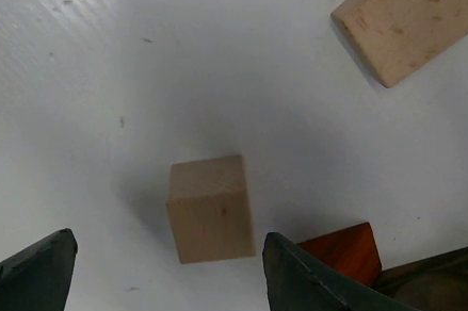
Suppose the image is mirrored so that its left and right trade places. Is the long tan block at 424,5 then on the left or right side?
left
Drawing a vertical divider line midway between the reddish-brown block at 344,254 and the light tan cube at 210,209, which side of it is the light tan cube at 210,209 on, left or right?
left
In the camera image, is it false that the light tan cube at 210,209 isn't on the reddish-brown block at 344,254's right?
no
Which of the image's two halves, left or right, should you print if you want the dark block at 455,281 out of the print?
left
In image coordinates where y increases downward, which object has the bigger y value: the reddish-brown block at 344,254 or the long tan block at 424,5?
the reddish-brown block
